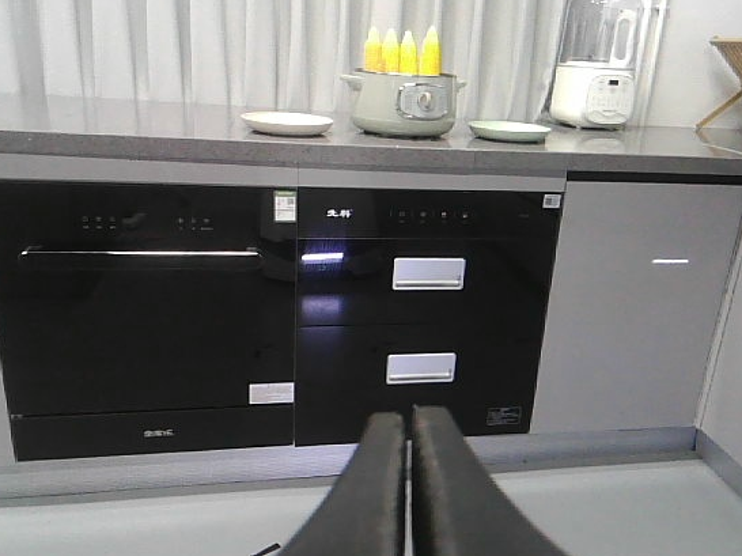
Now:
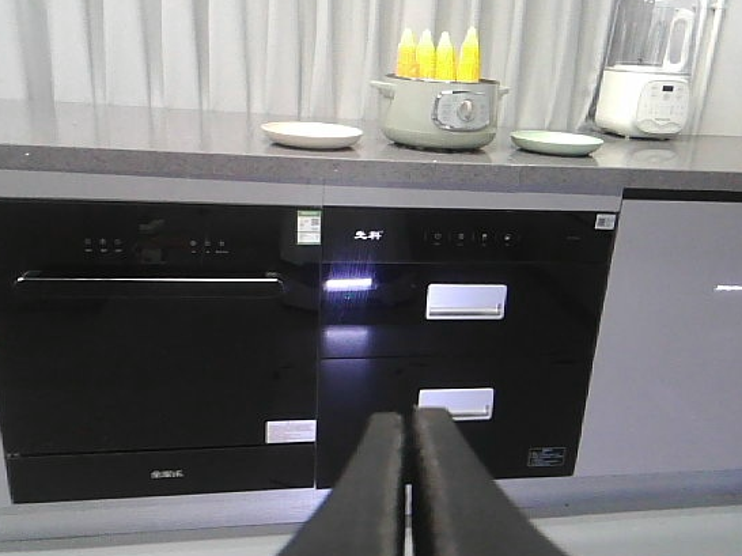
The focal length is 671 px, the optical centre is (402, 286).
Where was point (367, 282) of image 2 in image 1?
[339, 255]
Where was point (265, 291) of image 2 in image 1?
[247, 264]
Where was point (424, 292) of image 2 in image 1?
[391, 265]
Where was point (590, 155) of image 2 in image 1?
[540, 142]
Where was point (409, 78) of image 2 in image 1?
[375, 72]
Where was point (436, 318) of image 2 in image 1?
[402, 289]
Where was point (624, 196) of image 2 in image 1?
[568, 178]
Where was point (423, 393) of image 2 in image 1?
[391, 358]
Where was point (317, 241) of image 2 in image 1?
[293, 219]
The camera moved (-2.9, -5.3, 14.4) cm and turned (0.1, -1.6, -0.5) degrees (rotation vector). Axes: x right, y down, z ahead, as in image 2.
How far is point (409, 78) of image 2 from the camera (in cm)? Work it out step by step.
In image 1: (375, 72)
Lens distortion: small
Without the rotation = (375, 72) rotated by (-0.1, 1.6, 0.5) degrees = (396, 73)
Shift in x = 396 - 409 = -13 px
Pixels from centre = 396 - 402 = -6 px
Depth = (focal length * move right - pixels from centre * move ahead) / shift = (671 * (-2.9) - (-6) * 14.4) / (-13) = (-1945.9 - (-86.4)) / (-13) = -1859.5 / (-13) = 143.0 cm
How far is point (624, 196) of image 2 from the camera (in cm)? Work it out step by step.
In image 1: (568, 178)
Lens distortion: small
Without the rotation = (568, 178) rotated by (-0.1, 1.6, 0.5) degrees = (589, 180)
Shift in x = 589 - 624 = -35 px
Pixels from centre = 589 - 402 = 187 px
Depth = (focal length * move right - pixels from centre * move ahead) / shift = (671 * (-2.9) - 187 * 14.4) / (-35) = (-1945.9 - 2692.8) / (-35) = -4638.7 / (-35) = 132.5 cm
